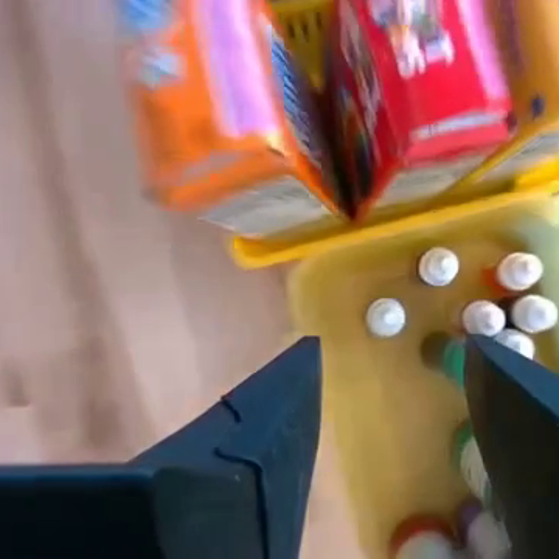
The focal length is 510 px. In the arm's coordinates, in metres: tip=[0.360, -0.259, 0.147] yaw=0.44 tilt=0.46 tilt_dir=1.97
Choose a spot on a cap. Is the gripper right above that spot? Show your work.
Cap: at (384, 315)
Where the gripper would land: (369, 342)
Error right in the picture ≈ 0.006 m
Error up in the picture ≈ 0.014 m
Picture right, in the arm's axes = (cos(yaw), sin(yaw)) = (cos(0.44), sin(0.44)) = (0.905, 0.426)
Picture up, in the arm's axes = (-sin(yaw), cos(yaw)) = (-0.426, 0.905)
Move = error right * picture right + error up * picture up = 0.006 * (0.905, 0.426) + 0.014 * (-0.426, 0.905) = (-0.001, 0.015) m
Target = tip + move = (0.360, -0.259) + (-0.001, 0.015) = (0.359, -0.244) m
Distance to move = sqrt((-0.001)^2 + 0.015^2) = 0.015 m
Lined up (within 0.02 m)? 0.015 < 0.02, so yes
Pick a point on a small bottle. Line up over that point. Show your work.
Small bottle: at (440, 261)
Where the gripper would land: (369, 342)
Error right in the picture ≈ 0.031 m
Error up in the picture ≈ 0.037 m
Picture right, in the arm's axes = (cos(yaw), sin(yaw)) = (cos(0.44), sin(0.44)) = (0.905, 0.426)
Picture up, in the arm's axes = (-sin(yaw), cos(yaw)) = (-0.426, 0.905)
Move = error right * picture right + error up * picture up = 0.031 * (0.905, 0.426) + 0.037 * (-0.426, 0.905) = (0.012, 0.047) m
Target = tip + move = (0.360, -0.259) + (0.012, 0.047) = (0.372, -0.212) m
Distance to move = sqrt(0.012^2 + 0.047^2) = 0.049 m
Already lined up (within 0.02 m)? 0.049 >= 0.02, so no
